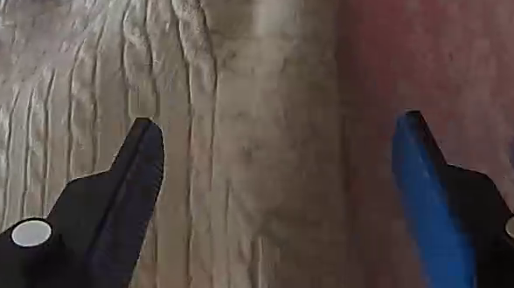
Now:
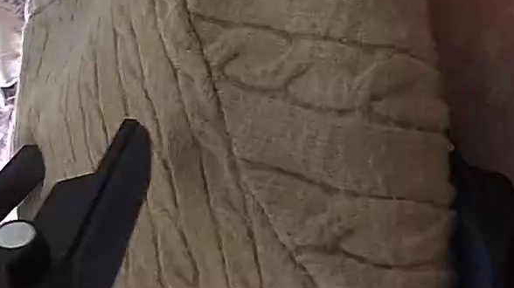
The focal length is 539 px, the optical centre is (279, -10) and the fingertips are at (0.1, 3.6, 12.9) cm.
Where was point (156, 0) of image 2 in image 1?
[181, 19]
